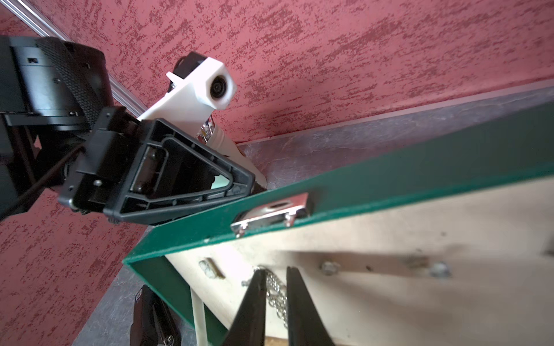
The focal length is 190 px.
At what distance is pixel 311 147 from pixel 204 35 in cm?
29.1

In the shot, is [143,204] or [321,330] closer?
[321,330]

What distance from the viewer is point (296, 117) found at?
0.463m

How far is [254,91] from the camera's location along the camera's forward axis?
44.2 centimetres

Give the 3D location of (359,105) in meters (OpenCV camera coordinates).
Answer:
(0.171, -0.118, 0.386)

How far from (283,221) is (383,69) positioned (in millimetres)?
350

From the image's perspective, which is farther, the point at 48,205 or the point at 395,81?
the point at 48,205

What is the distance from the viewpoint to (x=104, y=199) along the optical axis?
0.395ft

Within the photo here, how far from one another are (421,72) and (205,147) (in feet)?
1.161

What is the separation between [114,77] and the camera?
57.4cm

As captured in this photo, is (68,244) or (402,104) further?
(68,244)

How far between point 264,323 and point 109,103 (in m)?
0.209

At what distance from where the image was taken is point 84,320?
20.57 inches

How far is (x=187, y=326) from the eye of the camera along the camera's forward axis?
32.0 centimetres

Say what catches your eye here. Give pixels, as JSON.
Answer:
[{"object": "thin silvery link chain", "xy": [277, 295]}]

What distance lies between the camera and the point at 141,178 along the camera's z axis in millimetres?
122

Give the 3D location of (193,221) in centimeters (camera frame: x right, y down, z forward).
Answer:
(-4.7, 2.8, 11.3)

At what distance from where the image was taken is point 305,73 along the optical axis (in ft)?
1.212
